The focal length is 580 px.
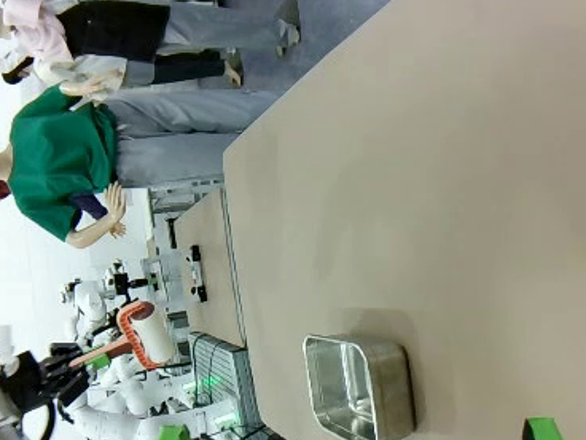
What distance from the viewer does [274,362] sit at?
3.457 ft

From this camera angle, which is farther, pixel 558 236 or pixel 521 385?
pixel 521 385

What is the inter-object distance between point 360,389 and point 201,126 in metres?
1.498

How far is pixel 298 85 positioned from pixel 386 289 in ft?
1.129

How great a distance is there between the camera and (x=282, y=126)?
89.3cm

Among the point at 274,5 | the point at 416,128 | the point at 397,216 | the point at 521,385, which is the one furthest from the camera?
the point at 274,5

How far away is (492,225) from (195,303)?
2.606m

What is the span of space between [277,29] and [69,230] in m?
1.624

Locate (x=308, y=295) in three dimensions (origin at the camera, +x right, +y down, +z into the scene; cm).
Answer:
(2.2, 11.3, 86.2)

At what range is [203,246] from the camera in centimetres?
267.7

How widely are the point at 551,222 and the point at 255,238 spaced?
2.391 feet

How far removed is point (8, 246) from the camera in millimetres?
4104

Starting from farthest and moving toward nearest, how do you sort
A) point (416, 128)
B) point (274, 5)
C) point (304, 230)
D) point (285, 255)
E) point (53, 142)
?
point (274, 5), point (53, 142), point (285, 255), point (304, 230), point (416, 128)

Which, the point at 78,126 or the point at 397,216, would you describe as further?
the point at 78,126

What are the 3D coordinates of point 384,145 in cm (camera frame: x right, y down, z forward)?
(9.8, -8.1, 61.9)

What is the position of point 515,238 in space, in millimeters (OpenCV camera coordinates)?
(176, 12, 438)

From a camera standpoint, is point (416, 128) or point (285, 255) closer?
point (416, 128)

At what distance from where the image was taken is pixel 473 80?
0.470 metres

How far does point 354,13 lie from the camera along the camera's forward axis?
2.410 metres

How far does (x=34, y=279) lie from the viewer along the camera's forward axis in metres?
4.120

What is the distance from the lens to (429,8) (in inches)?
20.39

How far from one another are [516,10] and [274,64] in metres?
3.040

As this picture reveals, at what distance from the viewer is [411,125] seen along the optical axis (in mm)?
565
